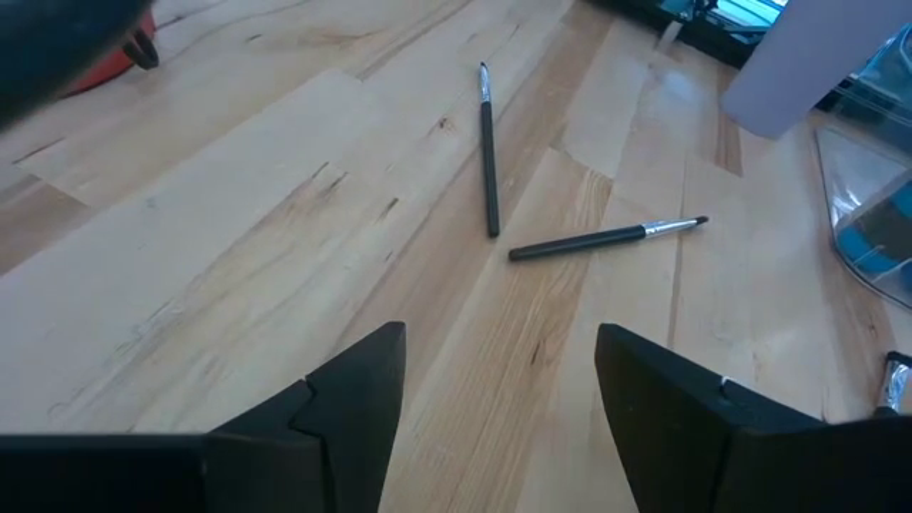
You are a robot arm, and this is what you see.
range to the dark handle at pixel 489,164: 243 millimeters
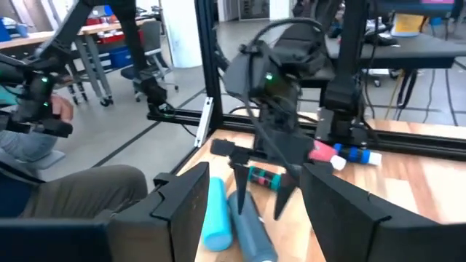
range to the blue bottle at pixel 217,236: 372 millimeters
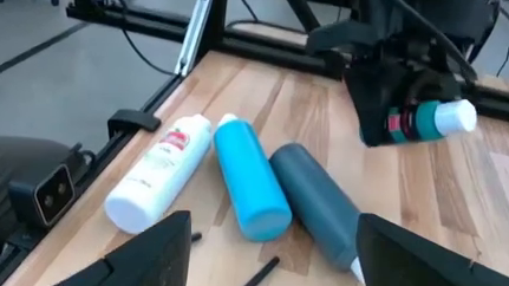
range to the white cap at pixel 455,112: 309 millimeters
